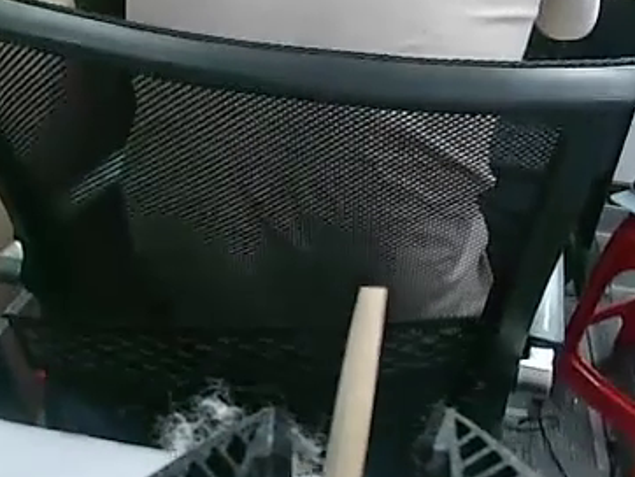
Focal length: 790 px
Is point [567, 381] or is point [507, 30] the farther one from the camera?
point [567, 381]
Next, the distance between point [507, 30] and point [34, 346].
approximately 19.4 in
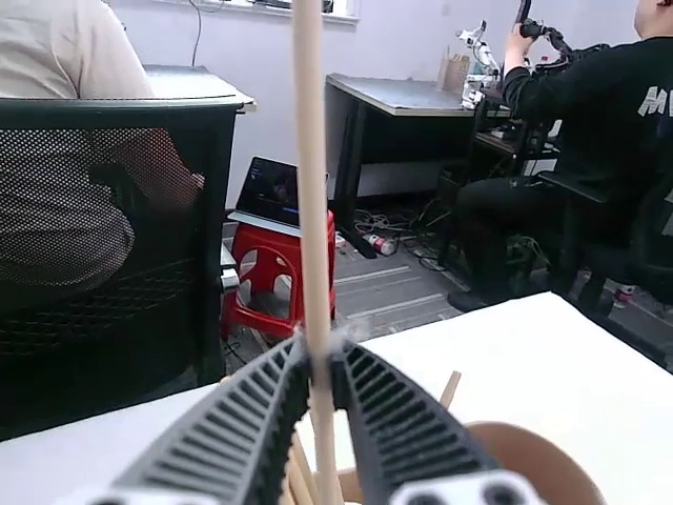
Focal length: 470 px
Is point [159, 28] or is point [413, 293] the farther one from the camera?
point [413, 293]
Next, the distance between point [530, 339] and point [398, 259].
approximately 63.3 in
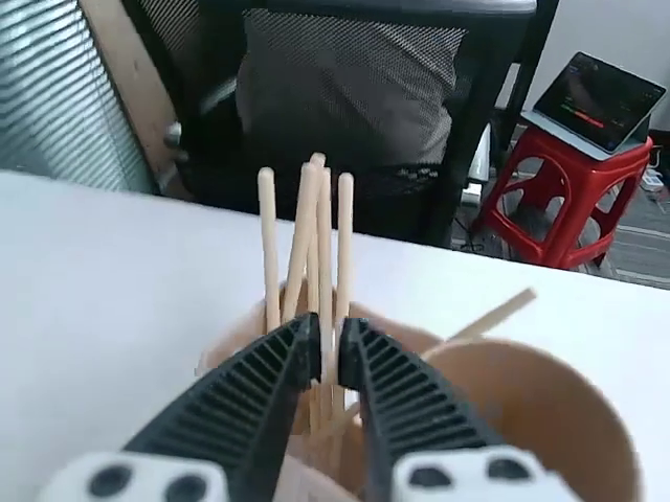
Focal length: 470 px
Is point [420, 93] or is point [141, 475] the farther one from the camera?
point [420, 93]
Next, the distance between point [141, 475] and point [420, 93].
approximately 23.2 in
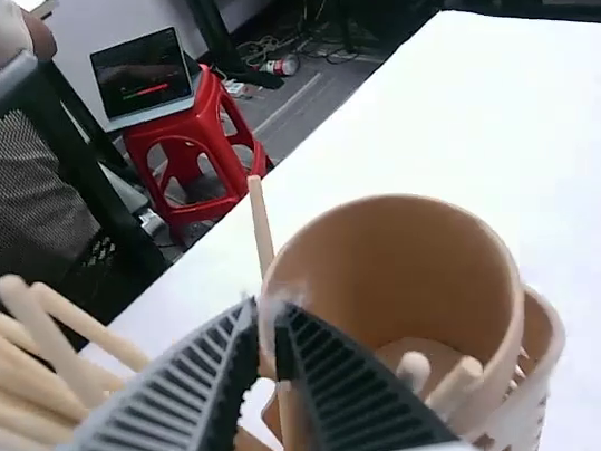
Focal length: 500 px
Is point [204, 200] or is the laptop located at [143, 77] the farther one from the camera?
point [204, 200]
Next, the distance between point [89, 249] and point [275, 111].
approximately 53.1 in
